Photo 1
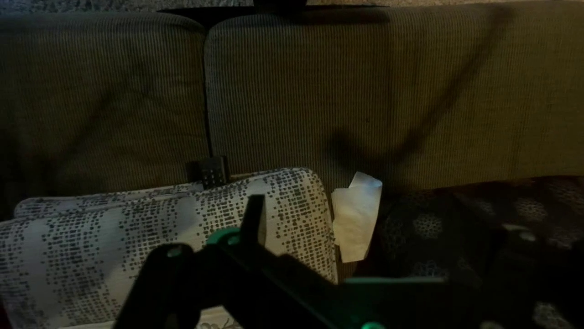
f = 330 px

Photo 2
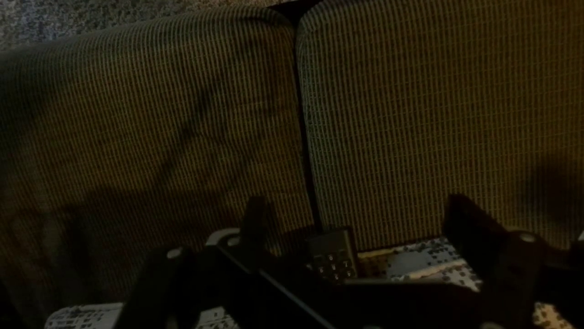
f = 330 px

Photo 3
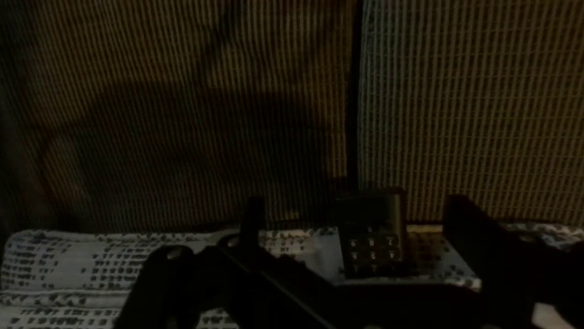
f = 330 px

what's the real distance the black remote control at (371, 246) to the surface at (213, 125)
0.170 meters.

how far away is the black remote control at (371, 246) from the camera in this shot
0.238 meters.

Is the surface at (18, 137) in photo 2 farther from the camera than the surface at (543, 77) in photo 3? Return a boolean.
True

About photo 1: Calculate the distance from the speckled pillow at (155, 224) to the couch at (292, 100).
0.316 meters.

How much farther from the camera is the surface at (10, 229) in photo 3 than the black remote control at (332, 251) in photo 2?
0.056 meters.

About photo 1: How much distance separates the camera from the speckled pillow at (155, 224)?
0.523 meters.

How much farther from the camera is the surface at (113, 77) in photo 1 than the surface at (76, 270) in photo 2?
0.165 meters.

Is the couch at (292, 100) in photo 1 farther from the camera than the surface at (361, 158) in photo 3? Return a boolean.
True

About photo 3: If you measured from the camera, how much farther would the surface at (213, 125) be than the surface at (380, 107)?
0.045 meters.

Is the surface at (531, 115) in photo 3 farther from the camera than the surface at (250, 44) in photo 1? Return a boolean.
False

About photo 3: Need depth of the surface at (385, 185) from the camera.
0.279 meters.

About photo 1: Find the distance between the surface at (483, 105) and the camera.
0.669 meters.

